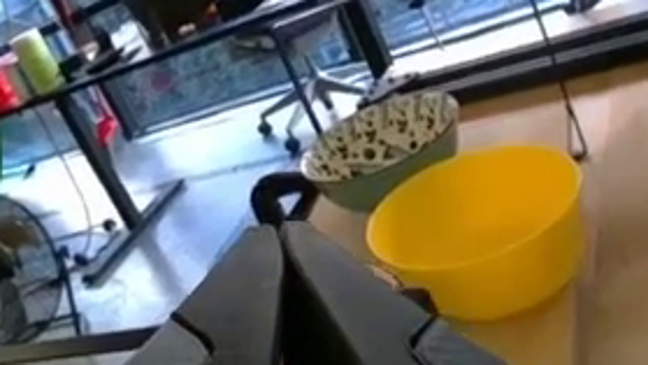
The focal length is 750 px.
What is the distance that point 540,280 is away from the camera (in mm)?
401

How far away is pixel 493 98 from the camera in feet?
2.504

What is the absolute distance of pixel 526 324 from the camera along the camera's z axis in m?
0.417

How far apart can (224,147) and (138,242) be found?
76.3cm

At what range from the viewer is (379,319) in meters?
0.076

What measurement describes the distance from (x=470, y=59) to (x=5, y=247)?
2.146 m

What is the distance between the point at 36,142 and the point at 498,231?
144.95 inches

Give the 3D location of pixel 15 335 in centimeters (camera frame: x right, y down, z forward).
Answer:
(-110.3, 55.0, 258.4)

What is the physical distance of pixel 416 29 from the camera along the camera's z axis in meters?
2.934

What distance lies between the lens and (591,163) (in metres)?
0.601

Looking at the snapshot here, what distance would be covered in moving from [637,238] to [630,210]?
32mm

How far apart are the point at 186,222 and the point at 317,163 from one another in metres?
2.545

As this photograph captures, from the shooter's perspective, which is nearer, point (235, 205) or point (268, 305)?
point (268, 305)

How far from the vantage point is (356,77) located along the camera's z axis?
10.485ft

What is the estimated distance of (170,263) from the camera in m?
2.773

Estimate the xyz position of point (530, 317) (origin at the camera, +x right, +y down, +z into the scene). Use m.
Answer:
(0.106, 0.070, 0.420)

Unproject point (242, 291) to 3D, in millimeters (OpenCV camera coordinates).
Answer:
(-9, 11, 80)

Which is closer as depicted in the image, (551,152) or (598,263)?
(551,152)

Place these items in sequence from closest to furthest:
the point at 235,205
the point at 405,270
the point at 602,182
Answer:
the point at 405,270 < the point at 602,182 < the point at 235,205

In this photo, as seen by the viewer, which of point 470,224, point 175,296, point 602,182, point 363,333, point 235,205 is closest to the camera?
point 363,333

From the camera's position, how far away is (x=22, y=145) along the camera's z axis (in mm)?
3813

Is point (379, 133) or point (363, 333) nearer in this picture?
point (363, 333)
